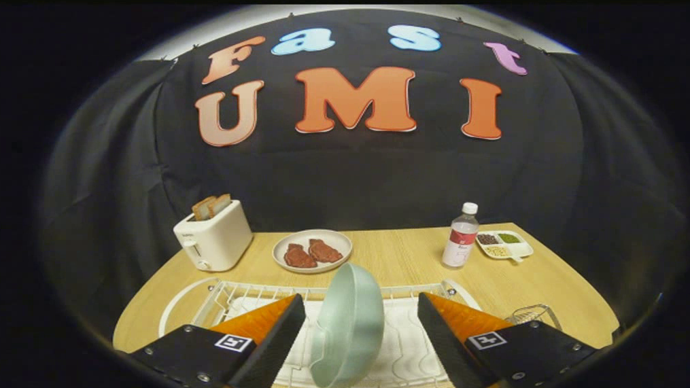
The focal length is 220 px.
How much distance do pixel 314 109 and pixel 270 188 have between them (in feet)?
1.068

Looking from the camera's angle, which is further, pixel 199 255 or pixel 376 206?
pixel 376 206

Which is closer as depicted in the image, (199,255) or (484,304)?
(484,304)

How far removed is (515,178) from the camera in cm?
61.8

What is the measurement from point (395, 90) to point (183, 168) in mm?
834

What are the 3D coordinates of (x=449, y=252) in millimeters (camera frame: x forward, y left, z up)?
(430, -228, -140)

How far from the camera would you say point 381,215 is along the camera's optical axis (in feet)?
2.325

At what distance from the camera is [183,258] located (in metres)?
0.531

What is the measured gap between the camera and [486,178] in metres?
0.634

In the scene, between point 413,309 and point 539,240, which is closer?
point 413,309

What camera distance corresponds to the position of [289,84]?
600mm

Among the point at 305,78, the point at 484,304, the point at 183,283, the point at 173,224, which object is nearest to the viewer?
the point at 484,304

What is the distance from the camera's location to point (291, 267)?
0.460m

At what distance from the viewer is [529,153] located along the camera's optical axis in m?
0.583

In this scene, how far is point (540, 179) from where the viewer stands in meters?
0.600

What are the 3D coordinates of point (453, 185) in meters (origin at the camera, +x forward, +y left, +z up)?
(0.655, -0.346, 0.039)

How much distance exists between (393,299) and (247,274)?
1.125 ft

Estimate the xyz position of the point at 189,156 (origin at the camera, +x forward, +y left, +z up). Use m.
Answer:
(0.708, 0.605, 0.190)

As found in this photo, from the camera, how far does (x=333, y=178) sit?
68.6 cm

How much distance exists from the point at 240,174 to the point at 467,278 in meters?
0.758

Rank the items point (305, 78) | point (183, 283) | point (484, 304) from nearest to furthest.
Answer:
point (484, 304)
point (183, 283)
point (305, 78)

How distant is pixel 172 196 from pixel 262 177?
466mm

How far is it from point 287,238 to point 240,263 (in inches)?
6.12
